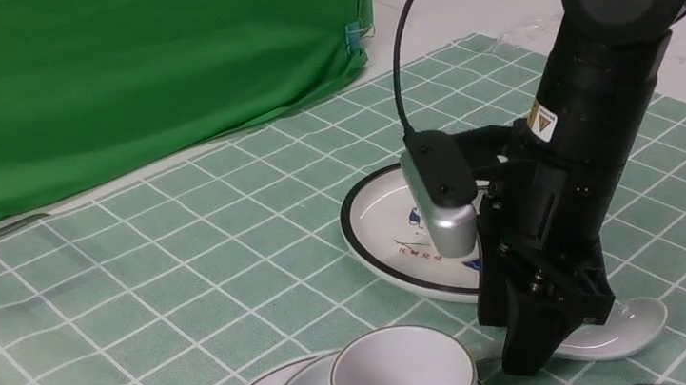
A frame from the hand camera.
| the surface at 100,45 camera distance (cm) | 71.5 |
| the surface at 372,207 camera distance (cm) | 70.1 |
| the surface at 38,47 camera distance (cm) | 67.6 |
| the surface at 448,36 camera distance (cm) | 105.1 |
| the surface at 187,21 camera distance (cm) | 77.1 |
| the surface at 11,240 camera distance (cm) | 67.4 |
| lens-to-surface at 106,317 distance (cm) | 59.6 |
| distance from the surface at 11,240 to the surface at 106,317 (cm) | 13.1 |
